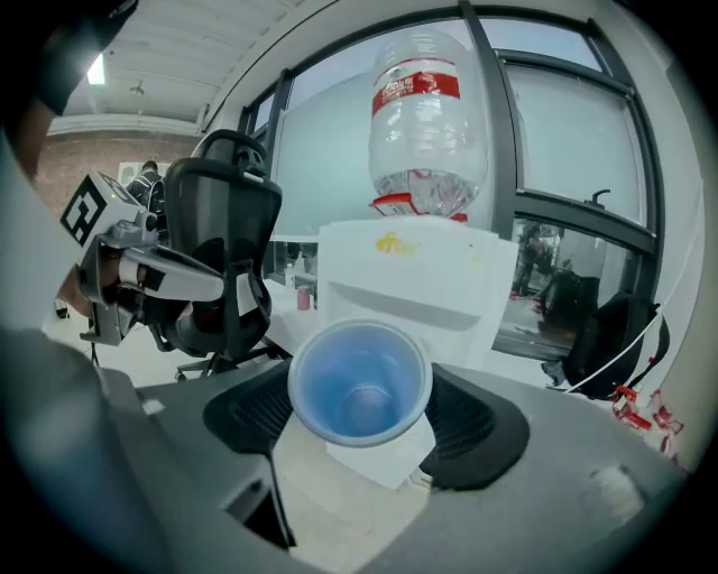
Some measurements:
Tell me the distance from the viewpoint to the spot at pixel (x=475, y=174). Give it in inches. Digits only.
8.6
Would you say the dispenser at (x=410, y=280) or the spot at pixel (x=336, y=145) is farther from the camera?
spot at pixel (x=336, y=145)
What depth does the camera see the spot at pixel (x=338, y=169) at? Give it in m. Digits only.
0.922
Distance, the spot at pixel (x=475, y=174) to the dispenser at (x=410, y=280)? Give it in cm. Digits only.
21.6
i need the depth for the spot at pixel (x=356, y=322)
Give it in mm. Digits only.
95
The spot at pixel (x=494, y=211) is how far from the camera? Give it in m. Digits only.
0.530
